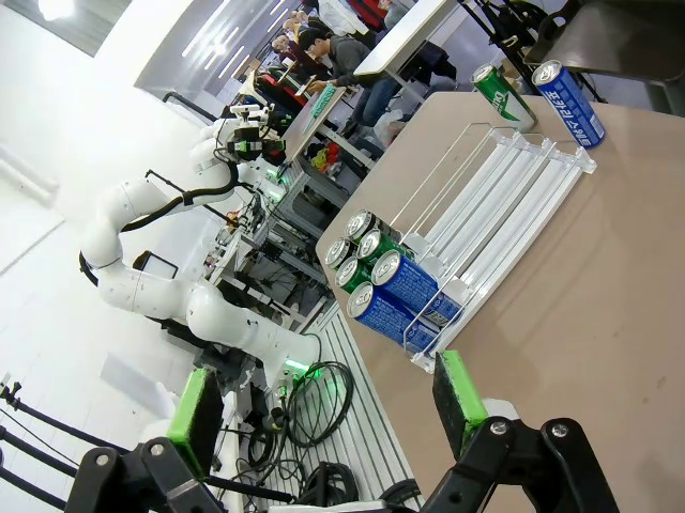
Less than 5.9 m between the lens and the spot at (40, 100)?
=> yes
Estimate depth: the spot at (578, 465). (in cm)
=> 7.8 cm
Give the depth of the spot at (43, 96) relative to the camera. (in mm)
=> 2981 mm
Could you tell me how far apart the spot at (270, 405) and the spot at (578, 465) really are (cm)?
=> 112.6 cm
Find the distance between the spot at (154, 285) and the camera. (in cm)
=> 92.8 cm
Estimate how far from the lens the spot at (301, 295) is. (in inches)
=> 136.1 in
